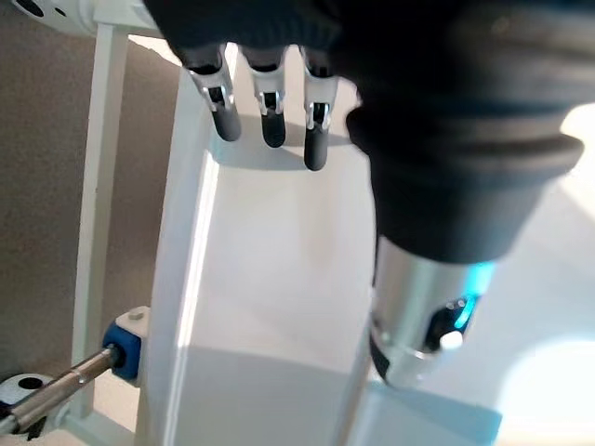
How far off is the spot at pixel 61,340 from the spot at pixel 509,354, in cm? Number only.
59.3

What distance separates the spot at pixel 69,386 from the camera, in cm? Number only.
21.4

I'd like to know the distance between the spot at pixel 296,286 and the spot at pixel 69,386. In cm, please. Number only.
19.2

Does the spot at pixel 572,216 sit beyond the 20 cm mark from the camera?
no

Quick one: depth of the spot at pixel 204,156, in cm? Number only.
18.1

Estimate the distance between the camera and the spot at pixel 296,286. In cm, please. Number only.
17.3

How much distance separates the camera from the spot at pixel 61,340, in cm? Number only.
46.3

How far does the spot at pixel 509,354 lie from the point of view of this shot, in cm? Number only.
14.9

